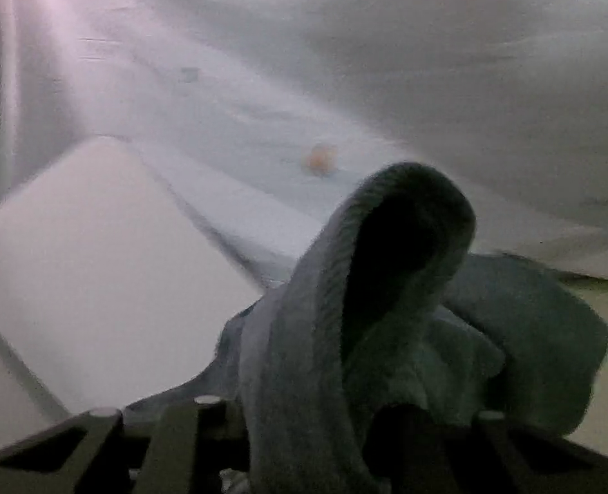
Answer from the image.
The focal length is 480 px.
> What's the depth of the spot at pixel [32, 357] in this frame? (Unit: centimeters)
The range from the camera to the spot at pixel [32, 357] is 66.0 cm.
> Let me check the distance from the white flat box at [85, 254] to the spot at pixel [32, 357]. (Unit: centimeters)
A straight line from the white flat box at [85, 254] to the spot at pixel [32, 357] would be 19.3 cm long.
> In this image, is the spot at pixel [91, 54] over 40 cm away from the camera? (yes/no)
Yes.
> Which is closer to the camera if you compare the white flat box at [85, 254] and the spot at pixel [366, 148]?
Depth-wise, of the white flat box at [85, 254] and the spot at pixel [366, 148], the nearer is the spot at pixel [366, 148].
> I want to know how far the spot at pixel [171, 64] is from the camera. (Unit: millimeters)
From the viewpoint of this photo, the spot at pixel [171, 64] is 638 mm away.
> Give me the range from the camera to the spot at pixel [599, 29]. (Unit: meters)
Looking through the camera, the spot at pixel [599, 29] is about 0.265 m away.
